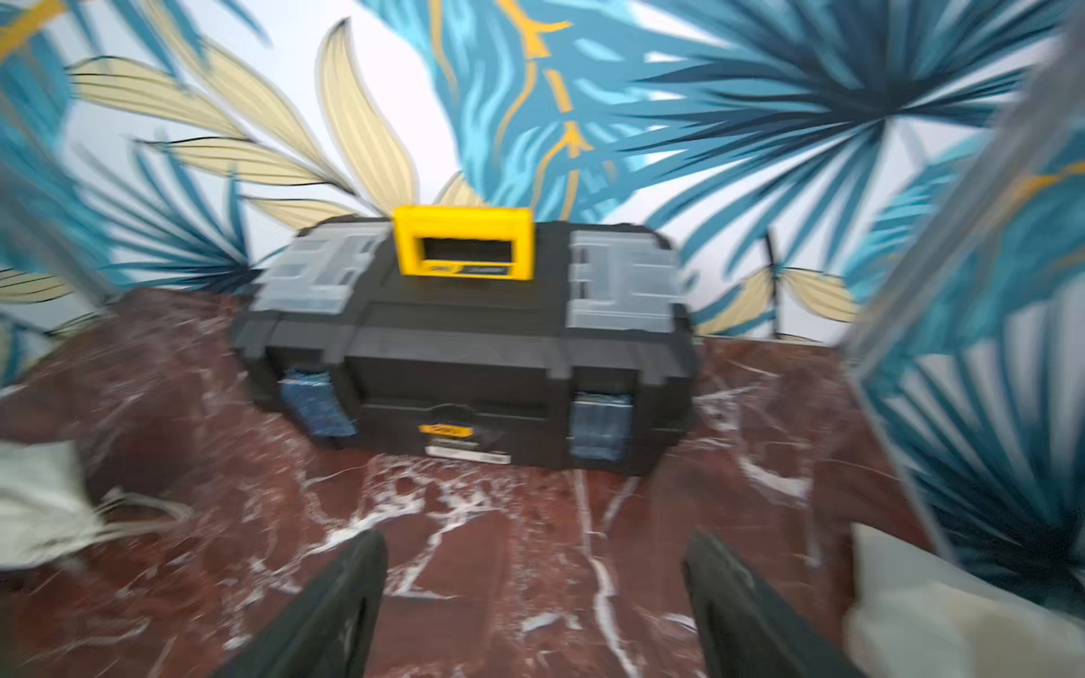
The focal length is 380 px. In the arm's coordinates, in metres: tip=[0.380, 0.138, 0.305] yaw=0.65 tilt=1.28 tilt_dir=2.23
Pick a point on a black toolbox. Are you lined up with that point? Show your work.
Black toolbox: at (470, 352)
Spot straight below the gripper: below the picture
Error right in the picture ≈ -0.055 m
Error up in the picture ≈ 0.177 m
Picture right, in the arm's axes = (cos(yaw), sin(yaw)) = (cos(0.65), sin(0.65)) = (0.796, 0.605)
Picture up, in the arm's axes = (-sin(yaw), cos(yaw)) = (-0.605, 0.796)
Move = error right * picture right + error up * picture up = -0.055 * (0.796, 0.605) + 0.177 * (-0.605, 0.796) = (-0.151, 0.108) m
New position = tip + move = (0.380, 0.138) + (-0.151, 0.108) = (0.229, 0.246) m
Distance to move = sqrt((-0.151)^2 + 0.108^2) = 0.186 m
Lined up (within 0.02 m)? 0.186 >= 0.02, so no
